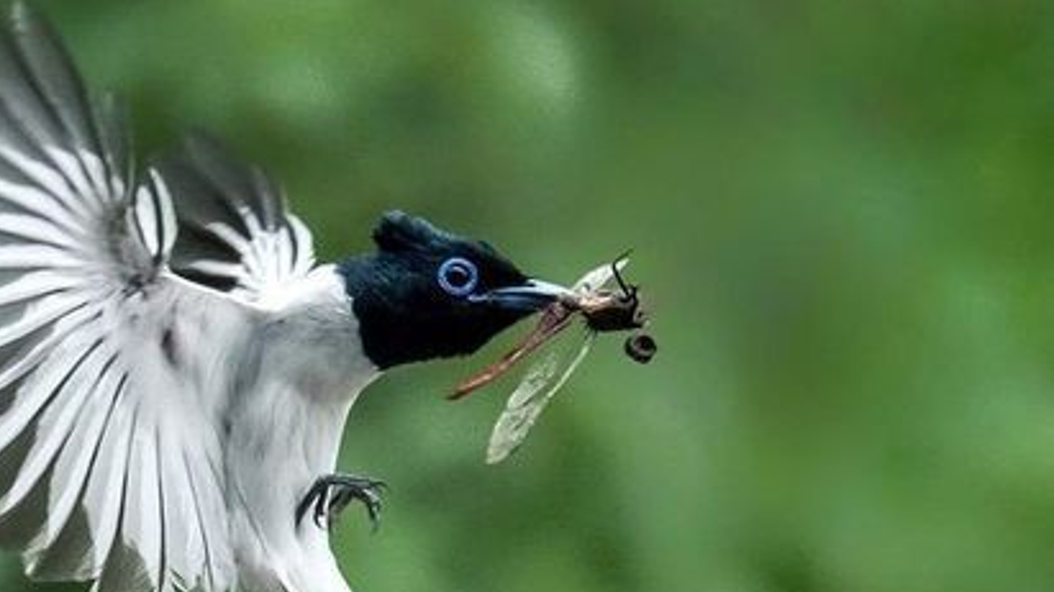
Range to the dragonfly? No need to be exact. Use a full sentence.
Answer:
The distance between the lens and the dragonfly is 89 centimetres.
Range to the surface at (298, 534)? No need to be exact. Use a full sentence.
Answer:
The distance between the lens and the surface at (298, 534) is 82 centimetres.
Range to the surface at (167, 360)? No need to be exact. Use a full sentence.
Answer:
The distance between the lens and the surface at (167, 360) is 85 centimetres.
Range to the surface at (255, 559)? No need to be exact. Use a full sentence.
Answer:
The distance between the lens and the surface at (255, 559) is 82 centimetres.
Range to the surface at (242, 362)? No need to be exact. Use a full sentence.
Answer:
The distance between the lens and the surface at (242, 362) is 85 centimetres.
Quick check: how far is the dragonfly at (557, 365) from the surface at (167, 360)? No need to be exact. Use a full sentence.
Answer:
Measured point to point, the dragonfly at (557, 365) and the surface at (167, 360) are 8 centimetres apart.
